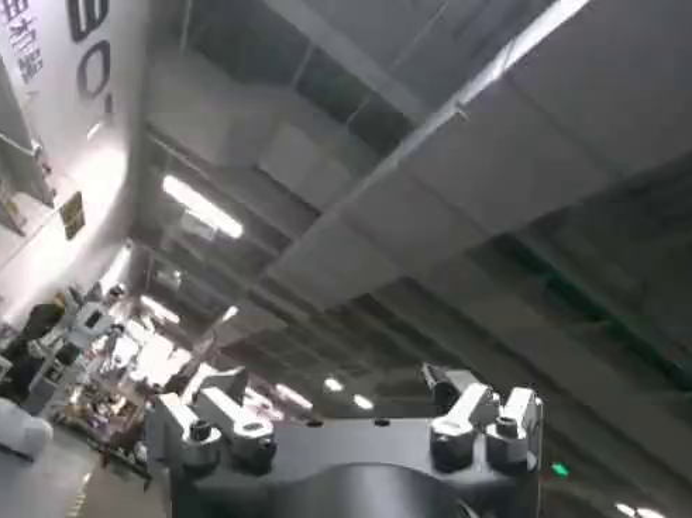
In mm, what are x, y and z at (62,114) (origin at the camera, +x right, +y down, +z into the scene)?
(-2430, -1237, 3850)

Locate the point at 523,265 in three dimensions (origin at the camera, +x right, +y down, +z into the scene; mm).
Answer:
(1945, 72, 5258)

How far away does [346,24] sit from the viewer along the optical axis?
3.684 metres

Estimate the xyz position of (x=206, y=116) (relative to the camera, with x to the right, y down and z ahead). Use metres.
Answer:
(-1.604, -1.633, 5.271)

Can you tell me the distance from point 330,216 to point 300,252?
4.399ft

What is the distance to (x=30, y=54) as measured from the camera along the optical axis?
2.892m

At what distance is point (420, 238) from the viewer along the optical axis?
14.603 ft

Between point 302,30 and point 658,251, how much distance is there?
3.439 metres

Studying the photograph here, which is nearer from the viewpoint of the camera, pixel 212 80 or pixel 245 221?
pixel 212 80

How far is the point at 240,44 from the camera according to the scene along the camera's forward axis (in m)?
4.624

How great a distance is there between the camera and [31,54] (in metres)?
2.908

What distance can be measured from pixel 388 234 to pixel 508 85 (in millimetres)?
2214

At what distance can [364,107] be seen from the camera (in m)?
4.602

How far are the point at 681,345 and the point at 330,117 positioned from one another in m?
4.166

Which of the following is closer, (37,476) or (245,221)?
(37,476)

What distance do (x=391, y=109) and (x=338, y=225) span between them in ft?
4.334

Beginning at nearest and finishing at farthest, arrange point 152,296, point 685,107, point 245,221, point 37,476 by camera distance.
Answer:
point 685,107, point 37,476, point 245,221, point 152,296

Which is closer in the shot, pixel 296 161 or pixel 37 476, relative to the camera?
pixel 37 476

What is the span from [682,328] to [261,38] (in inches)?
190.00

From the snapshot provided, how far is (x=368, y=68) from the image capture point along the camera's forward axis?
3.879 metres

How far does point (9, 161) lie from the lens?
323.8 centimetres

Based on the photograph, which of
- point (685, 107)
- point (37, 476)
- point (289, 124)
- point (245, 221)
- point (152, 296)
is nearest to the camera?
point (685, 107)

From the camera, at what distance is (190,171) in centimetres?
676.7
